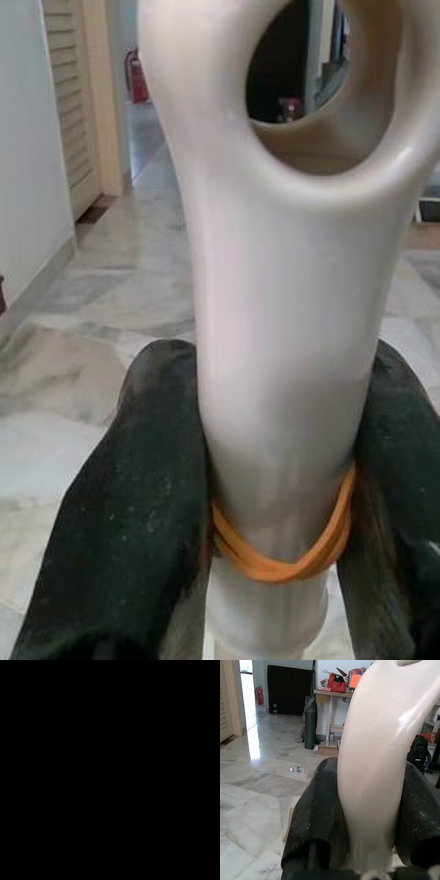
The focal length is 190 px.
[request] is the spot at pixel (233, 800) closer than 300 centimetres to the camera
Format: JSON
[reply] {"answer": true}
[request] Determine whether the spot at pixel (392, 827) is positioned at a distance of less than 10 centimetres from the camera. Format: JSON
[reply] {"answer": true}
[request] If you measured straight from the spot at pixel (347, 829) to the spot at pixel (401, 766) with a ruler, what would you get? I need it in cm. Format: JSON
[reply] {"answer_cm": 2.7}
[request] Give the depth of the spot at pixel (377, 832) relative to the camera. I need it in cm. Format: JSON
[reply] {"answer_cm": 6.0}
